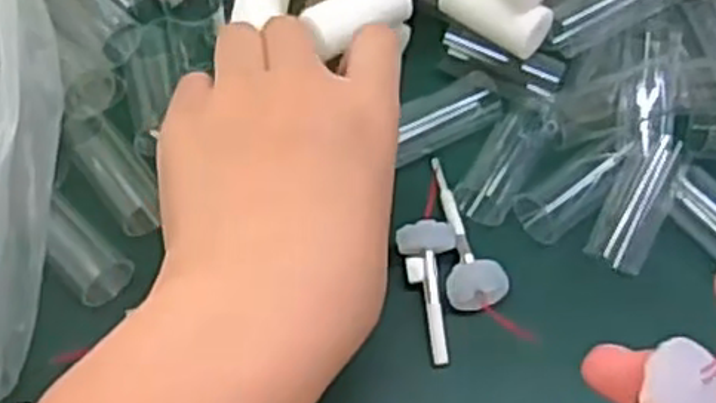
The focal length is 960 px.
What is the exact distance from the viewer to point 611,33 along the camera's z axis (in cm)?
37.8

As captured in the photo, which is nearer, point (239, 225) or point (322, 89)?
point (239, 225)

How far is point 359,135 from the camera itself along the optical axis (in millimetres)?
280

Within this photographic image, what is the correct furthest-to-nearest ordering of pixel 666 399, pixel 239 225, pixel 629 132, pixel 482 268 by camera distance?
1. pixel 629 132
2. pixel 482 268
3. pixel 239 225
4. pixel 666 399

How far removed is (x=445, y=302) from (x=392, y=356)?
2.6 centimetres

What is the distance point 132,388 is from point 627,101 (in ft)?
0.745

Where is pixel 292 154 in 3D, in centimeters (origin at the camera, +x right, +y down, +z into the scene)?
(-1.9, -1.3, 27.2)

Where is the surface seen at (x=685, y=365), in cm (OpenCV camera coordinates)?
(6.7, 3.4, 19.7)

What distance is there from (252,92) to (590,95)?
0.150 meters

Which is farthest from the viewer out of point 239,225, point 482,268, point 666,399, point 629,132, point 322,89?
point 629,132

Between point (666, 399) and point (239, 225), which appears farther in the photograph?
point (239, 225)

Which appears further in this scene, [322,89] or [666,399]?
[322,89]

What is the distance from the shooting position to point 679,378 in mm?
196

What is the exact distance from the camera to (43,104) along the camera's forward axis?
0.317 meters

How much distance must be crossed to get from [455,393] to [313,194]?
0.102m

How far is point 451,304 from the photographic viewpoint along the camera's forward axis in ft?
1.088

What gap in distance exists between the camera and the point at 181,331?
9.33 inches

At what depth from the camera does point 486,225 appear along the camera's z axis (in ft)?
1.151

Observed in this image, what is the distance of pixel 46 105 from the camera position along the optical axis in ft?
1.040

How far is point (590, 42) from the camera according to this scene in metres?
0.379

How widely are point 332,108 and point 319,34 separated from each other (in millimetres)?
77

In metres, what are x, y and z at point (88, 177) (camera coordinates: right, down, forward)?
(-0.101, -0.009, 0.356)
